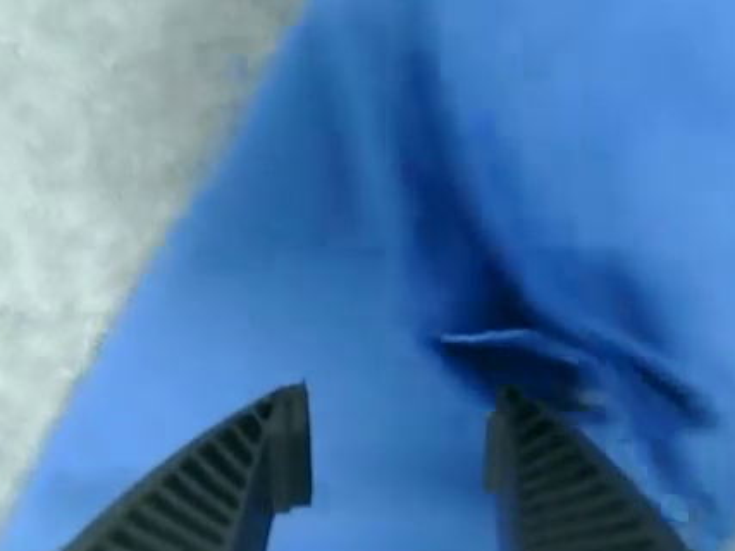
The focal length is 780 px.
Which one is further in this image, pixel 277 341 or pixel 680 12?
pixel 277 341

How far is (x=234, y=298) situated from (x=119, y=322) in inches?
1.16

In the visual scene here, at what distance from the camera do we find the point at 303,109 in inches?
6.64

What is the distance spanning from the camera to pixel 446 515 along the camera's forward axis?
17.1cm

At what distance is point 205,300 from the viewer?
0.582 ft

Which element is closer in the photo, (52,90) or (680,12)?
(680,12)

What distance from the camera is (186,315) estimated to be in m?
0.179

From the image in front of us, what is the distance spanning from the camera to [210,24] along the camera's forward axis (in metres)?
0.172

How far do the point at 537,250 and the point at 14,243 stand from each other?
12.3cm

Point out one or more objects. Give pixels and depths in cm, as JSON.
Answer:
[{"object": "blue shirt", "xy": [582, 119], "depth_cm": 15.8}]

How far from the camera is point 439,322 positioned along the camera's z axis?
0.548ft

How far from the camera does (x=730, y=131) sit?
0.501 feet

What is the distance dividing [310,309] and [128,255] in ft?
0.149

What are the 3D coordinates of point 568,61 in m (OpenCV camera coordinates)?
(0.040, -0.043, 0.157)

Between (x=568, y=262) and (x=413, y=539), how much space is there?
70 mm

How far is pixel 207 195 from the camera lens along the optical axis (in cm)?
17.5

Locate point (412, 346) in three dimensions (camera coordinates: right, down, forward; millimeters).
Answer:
(10, 16, 169)
